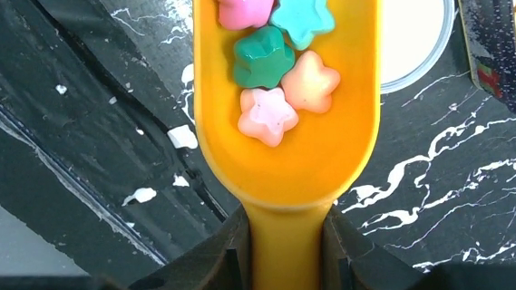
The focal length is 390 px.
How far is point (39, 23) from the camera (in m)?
0.221
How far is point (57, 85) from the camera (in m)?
0.240
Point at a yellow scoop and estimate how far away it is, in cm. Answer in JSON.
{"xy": [287, 178], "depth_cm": 13.1}
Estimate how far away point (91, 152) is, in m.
0.266
